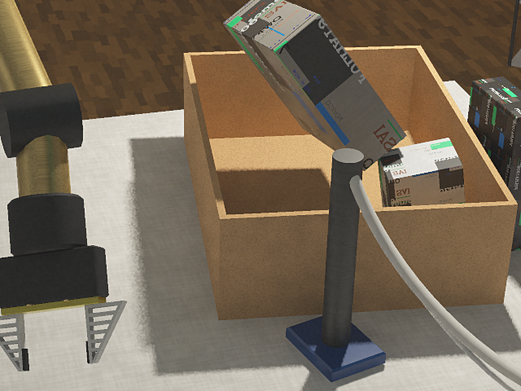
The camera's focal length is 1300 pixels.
[request] please estimate depth for the box at pixel (422, 175)
[1] 1.34 m [2] 0.62 m
[reply] [1] 1.34 m
[request] What's the range from the camera to pixel (243, 0)?
[1] 12.21 m [2] 6.98 m [3] 3.99 m
[reply] [3] 3.99 m
[request] Please determine whether pixel (389, 241) is closer to the camera than pixel (442, 26).
[1] No [2] Yes
[reply] [2] Yes
